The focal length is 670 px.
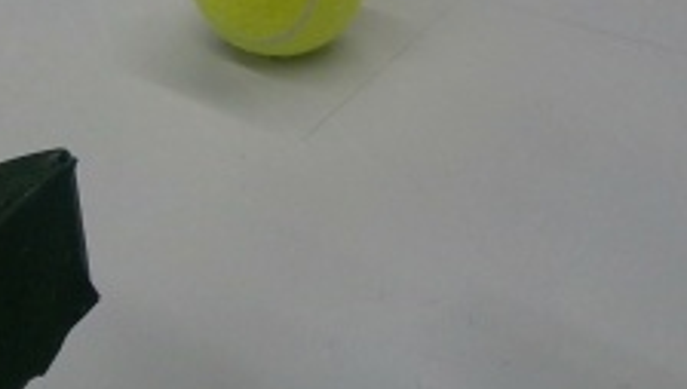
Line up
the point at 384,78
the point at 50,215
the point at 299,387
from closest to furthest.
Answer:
the point at 50,215
the point at 299,387
the point at 384,78

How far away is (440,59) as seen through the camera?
258mm

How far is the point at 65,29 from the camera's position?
0.873 ft

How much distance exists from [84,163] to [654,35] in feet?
0.770

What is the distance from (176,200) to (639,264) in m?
0.131

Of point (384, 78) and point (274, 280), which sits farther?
point (384, 78)

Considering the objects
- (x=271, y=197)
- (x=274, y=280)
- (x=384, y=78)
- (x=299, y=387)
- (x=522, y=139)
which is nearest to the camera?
(x=299, y=387)

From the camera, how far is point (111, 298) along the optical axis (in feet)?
0.546

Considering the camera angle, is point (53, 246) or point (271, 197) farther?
point (271, 197)

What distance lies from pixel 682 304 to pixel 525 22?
153 mm

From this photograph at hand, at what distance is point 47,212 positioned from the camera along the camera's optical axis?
0.079m

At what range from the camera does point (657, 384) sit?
15.4 centimetres

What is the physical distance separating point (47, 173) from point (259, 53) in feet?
0.550

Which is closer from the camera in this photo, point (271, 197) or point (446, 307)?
point (446, 307)

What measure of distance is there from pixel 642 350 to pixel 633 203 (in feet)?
0.181

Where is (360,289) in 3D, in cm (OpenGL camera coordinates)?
(0.4, -2.4, -17.1)

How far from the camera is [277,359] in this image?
15.5 centimetres

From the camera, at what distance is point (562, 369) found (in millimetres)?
156

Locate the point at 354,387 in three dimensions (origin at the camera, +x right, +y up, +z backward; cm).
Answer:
(0.2, -4.3, -15.1)

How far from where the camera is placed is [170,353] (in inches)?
6.10

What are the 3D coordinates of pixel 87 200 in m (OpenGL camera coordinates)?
(-0.073, -0.002, -0.192)

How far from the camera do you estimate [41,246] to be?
78 mm
